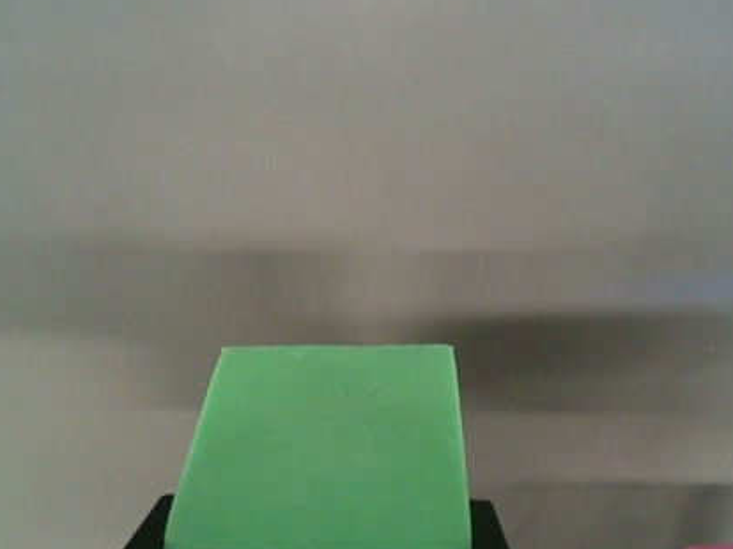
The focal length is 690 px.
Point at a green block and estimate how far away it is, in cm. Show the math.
Position in the image: (317, 532)
Edge pixels: (168, 521), (467, 518)
Span in the image = √((467 - 168)² + (521 - 518)²) = 299 px
True span ≈ 6.0 cm
Depth = focal length · true span / span in the image = 690 · 6.0 / 299 = 13.8 cm
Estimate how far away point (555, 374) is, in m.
0.271
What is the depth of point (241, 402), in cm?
16.1
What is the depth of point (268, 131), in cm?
21.7
